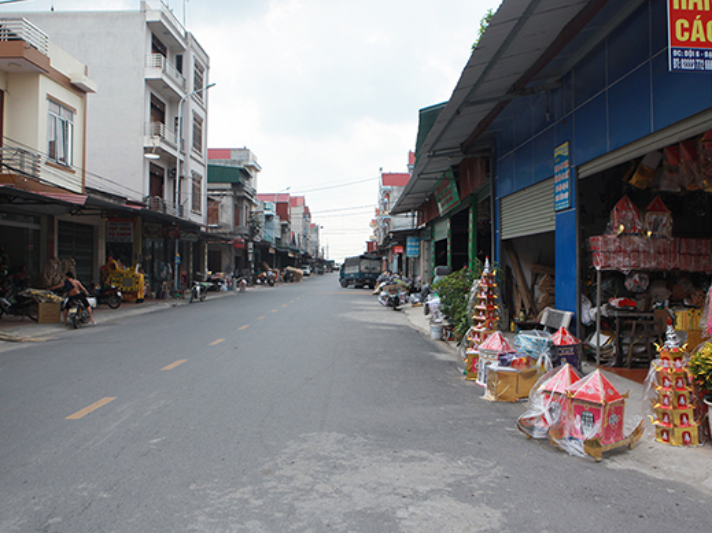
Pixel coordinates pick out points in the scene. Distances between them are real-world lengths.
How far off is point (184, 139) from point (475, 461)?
33189 millimetres

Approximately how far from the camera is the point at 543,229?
10.9 metres

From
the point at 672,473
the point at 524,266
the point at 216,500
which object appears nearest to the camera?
the point at 216,500

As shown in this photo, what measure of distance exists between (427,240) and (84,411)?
28940 millimetres

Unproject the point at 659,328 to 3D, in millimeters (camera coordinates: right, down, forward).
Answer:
(4773, 971, 8764)

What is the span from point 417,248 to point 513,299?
22994mm

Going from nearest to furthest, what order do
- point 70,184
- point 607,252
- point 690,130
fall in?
point 690,130 < point 607,252 < point 70,184

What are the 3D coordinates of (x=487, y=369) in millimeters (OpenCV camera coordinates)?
(1720, 1340, 7341)

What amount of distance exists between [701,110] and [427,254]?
2911cm

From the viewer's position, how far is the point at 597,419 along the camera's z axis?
186 inches

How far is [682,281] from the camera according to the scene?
9.39 meters

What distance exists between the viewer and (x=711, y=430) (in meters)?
4.97

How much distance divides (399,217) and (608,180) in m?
32.8

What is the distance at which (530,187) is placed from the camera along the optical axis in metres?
11.6

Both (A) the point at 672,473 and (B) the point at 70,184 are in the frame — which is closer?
(A) the point at 672,473

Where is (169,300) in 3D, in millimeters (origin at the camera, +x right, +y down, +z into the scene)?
(-8727, 1599, 26776)

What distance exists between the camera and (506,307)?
14150mm

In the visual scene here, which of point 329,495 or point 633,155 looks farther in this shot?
point 633,155

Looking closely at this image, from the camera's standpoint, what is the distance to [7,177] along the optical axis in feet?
56.6

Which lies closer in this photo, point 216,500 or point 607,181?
point 216,500

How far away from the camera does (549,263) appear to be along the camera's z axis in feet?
45.3

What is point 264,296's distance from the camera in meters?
30.5

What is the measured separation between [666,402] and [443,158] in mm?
10758
